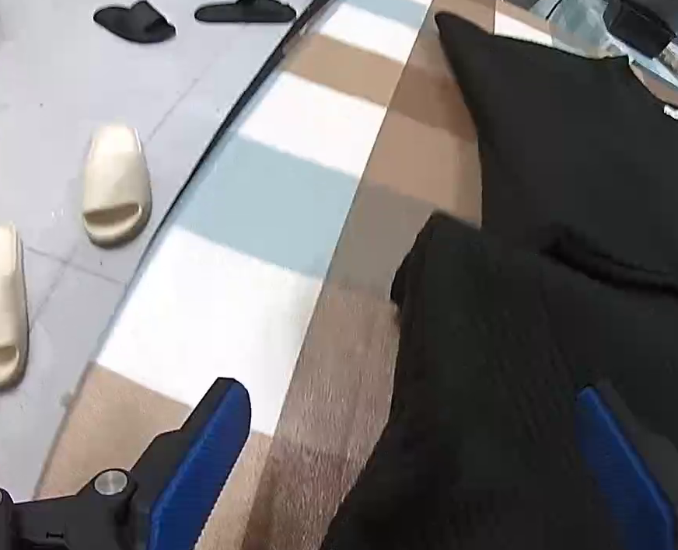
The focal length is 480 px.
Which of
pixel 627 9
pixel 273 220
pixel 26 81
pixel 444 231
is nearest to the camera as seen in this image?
pixel 444 231

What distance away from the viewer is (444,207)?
0.23 metres

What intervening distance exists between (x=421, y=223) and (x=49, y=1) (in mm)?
1505

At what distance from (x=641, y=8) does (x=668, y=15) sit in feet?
0.31

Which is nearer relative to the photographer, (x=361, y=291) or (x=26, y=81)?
(x=361, y=291)

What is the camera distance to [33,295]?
622 mm

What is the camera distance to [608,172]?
26.5 cm

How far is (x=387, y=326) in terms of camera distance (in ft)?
0.60

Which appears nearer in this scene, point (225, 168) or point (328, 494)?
point (328, 494)

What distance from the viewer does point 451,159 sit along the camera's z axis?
0.25 m

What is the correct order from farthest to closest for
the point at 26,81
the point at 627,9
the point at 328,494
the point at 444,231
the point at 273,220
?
the point at 26,81 → the point at 627,9 → the point at 273,220 → the point at 444,231 → the point at 328,494

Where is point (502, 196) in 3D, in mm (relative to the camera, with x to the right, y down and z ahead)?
(83, -40, 233)

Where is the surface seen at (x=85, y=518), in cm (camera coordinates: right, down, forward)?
(-5.0, 4.6, 7.4)

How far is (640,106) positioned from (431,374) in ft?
1.18

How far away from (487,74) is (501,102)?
0.106 feet

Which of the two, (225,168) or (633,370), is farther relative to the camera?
(225,168)

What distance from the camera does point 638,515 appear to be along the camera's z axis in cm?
6.4

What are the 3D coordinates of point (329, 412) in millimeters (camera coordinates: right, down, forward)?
(-4, 46, 158)

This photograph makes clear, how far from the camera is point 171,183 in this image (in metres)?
0.80

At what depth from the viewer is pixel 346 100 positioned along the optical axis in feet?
0.85

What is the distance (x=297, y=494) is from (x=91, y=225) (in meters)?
0.68

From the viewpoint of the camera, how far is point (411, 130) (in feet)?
0.84

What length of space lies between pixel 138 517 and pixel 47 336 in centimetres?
64.8
